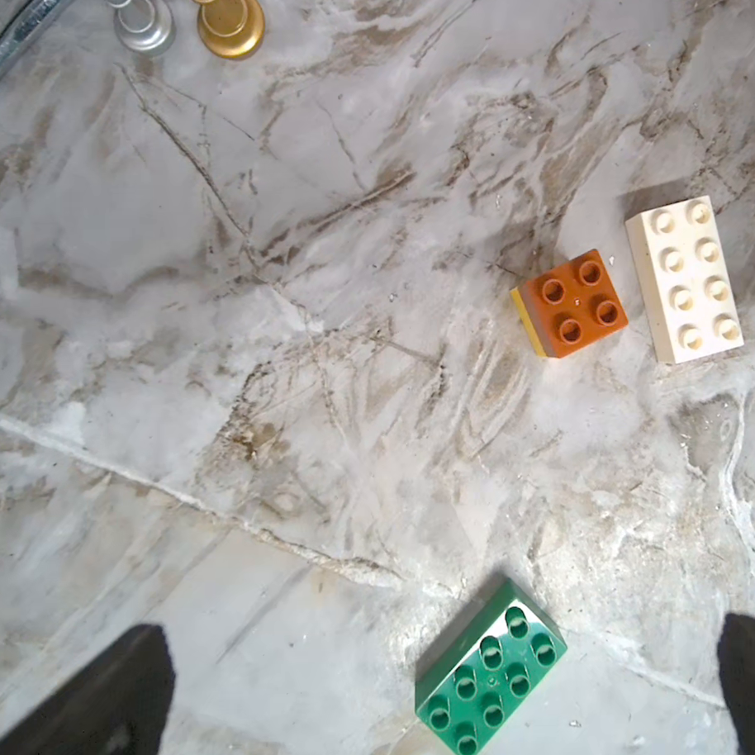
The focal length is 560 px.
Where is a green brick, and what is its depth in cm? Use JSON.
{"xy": [490, 677], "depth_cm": 23.8}
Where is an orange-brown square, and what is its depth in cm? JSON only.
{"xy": [576, 307], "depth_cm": 22.2}
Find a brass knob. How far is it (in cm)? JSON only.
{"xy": [222, 1], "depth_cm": 23.2}
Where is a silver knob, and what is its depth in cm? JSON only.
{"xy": [140, 18], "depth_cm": 24.0}
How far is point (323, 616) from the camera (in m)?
0.25
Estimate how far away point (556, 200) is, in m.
0.26
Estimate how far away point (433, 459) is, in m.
0.26
